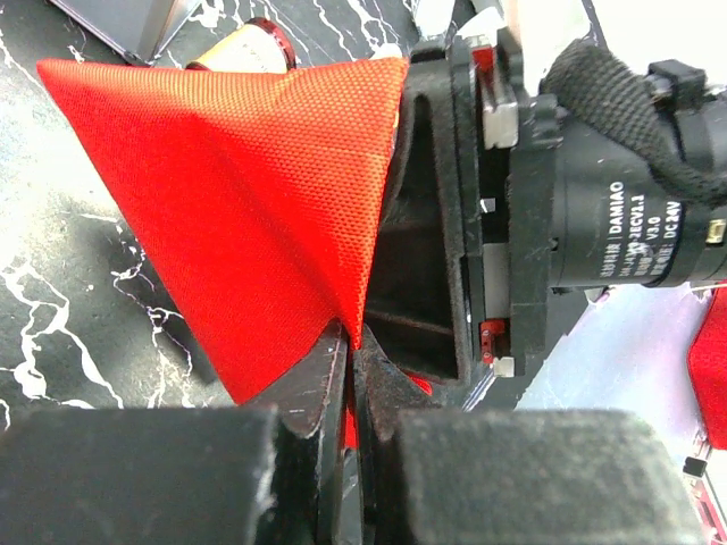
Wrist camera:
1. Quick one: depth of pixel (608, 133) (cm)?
11.7 cm
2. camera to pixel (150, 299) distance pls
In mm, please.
273 mm
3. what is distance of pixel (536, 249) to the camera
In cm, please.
11.5 cm
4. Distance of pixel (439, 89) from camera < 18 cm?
yes
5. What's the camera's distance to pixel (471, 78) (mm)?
98 mm
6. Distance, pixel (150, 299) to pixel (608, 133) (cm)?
25.4 cm
